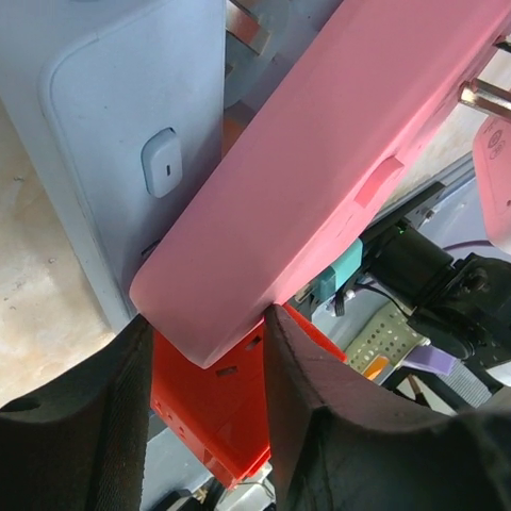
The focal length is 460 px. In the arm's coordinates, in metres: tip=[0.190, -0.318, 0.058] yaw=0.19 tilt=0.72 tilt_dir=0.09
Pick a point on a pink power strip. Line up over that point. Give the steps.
Pink power strip: pixel (297, 188)
Where the gripper would land: (122, 226)
Gap right in the image ≈ 0.015 m
Gap up in the image ≈ 0.057 m
Image right, in the arm's axes = (cos(yaw), sin(yaw)) = (cos(0.19), sin(0.19)) = (0.982, 0.189)
Image up, in the arm's axes = (-sin(yaw), cos(yaw)) = (-0.189, 0.982)
Move = gap right × image right + gap up × image up = 0.015 × (0.982, 0.189) + 0.057 × (-0.189, 0.982) = (0.004, 0.059) m
Goal = tip + move = (0.190, -0.318) + (0.004, 0.059) = (0.194, -0.259) m
Distance to move = √(0.004² + 0.059²) = 0.059 m
Lined up to begin with (within 0.02 m)? 0.059 ≥ 0.02, so no
